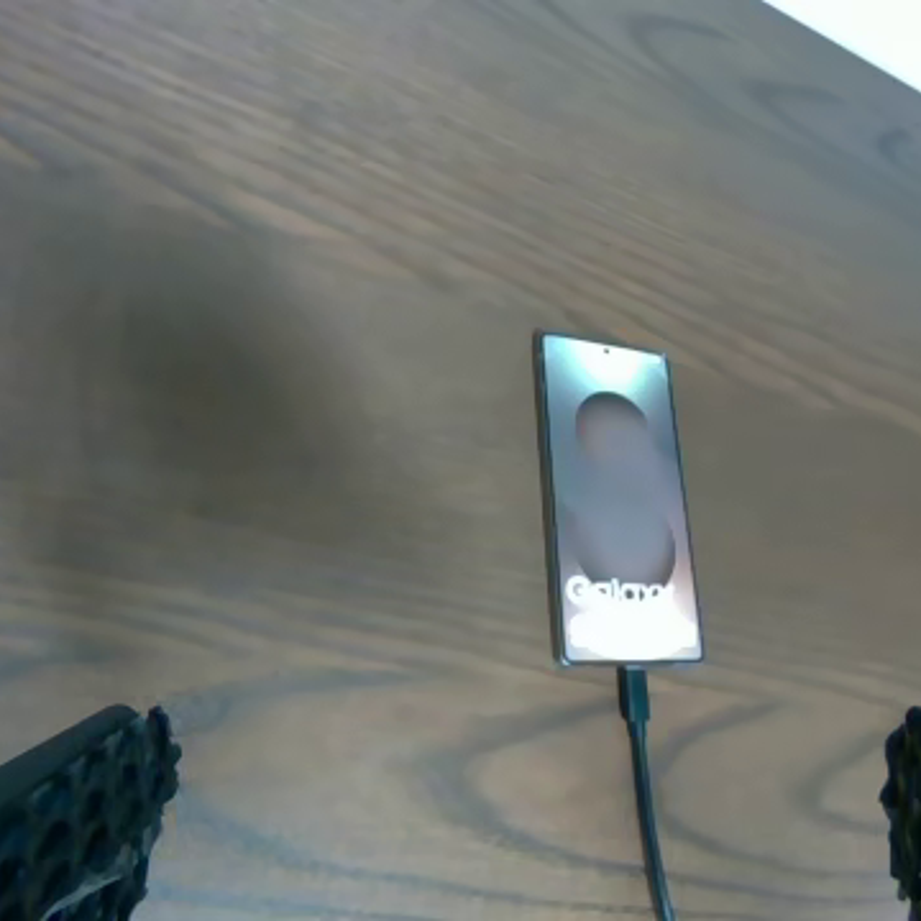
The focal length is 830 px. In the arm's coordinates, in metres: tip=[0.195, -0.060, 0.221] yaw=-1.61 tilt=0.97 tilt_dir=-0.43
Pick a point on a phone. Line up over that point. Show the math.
Phone: at (617, 500)
Spot straight below the gripper: (197, 794)
Gap right in the image ~ 0.169 m
Gap up in the image ~ 0.137 m
Image right, in the arm's axes = (cos(yaw), sin(yaw)) = (cos(-1.61), sin(-1.61)) = (-0.039, -0.999)
Image up, in the arm's axes = (-sin(yaw), cos(yaw)) = (0.999, -0.039)
Move = gap right * image right + gap up * image up = 0.169 * (-0.039, -0.999) + 0.137 * (0.999, -0.039) = (0.130, -0.174) m
Target = tip + move = (0.195, -0.060) + (0.130, -0.174) = (0.325, -0.234) m
Length of the move = sqrt(0.130**2 + (-0.174)**2) = 0.217 m
Already lined up (within 0.02 m)? 0.217 >= 0.02, so no
